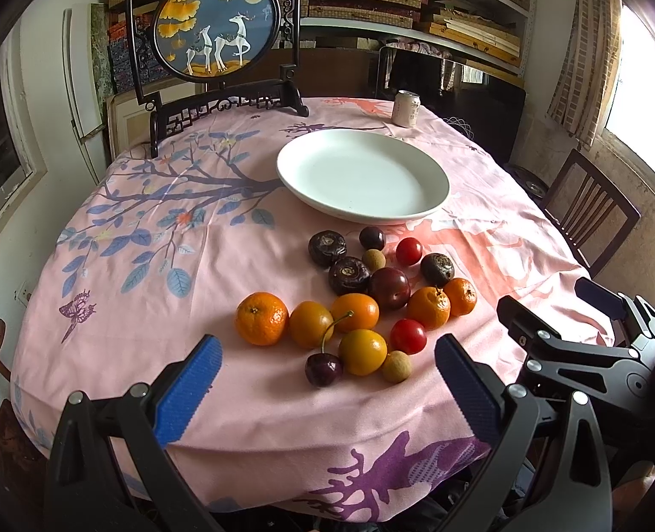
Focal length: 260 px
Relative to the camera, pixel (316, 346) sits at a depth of 0.199 meters.
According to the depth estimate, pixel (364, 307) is 0.210 meters from the camera.
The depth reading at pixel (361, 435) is 0.139 meters.
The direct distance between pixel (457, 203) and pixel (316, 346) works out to 0.310 meters.
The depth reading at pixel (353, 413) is 0.150 meters.
